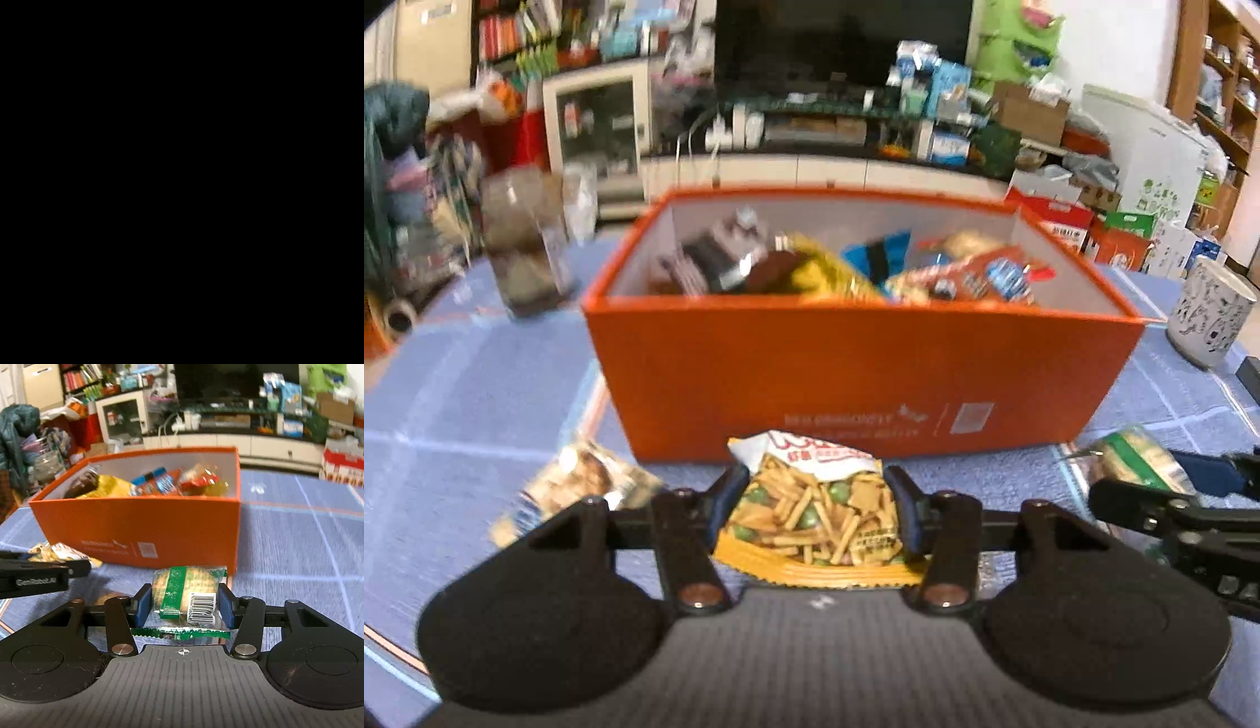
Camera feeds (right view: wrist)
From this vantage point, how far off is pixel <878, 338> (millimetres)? about 173 mm
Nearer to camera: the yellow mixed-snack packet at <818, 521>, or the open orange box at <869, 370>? the yellow mixed-snack packet
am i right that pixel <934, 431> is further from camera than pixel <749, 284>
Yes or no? yes
